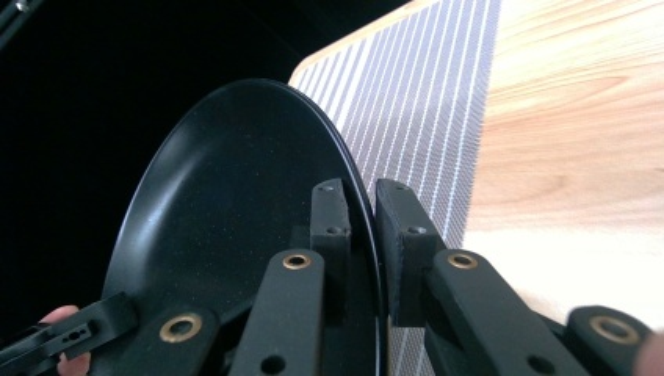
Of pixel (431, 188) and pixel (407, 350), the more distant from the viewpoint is pixel (431, 188).
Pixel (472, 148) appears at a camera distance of two hundred thirty-three millimetres.
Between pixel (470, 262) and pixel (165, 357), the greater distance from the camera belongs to pixel (470, 262).
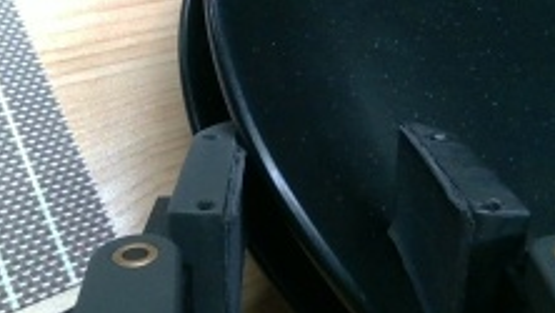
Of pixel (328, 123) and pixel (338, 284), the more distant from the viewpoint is pixel (328, 123).
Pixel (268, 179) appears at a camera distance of ninety millimetres.
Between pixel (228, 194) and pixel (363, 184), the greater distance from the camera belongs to pixel (363, 184).
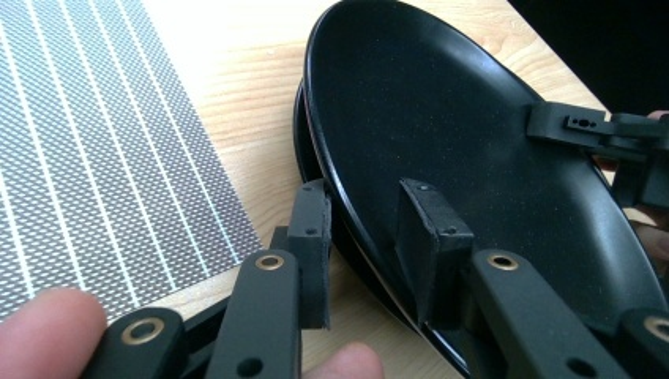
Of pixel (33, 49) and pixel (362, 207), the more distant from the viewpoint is pixel (33, 49).
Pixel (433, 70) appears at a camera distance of two hundred seventeen millimetres.
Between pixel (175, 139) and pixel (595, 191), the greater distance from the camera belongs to pixel (595, 191).
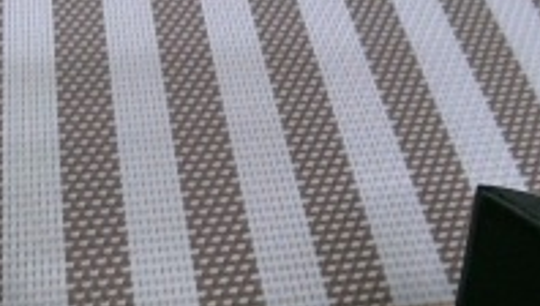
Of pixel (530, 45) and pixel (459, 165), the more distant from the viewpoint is pixel (530, 45).
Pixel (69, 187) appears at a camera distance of one hundred nine millimetres.
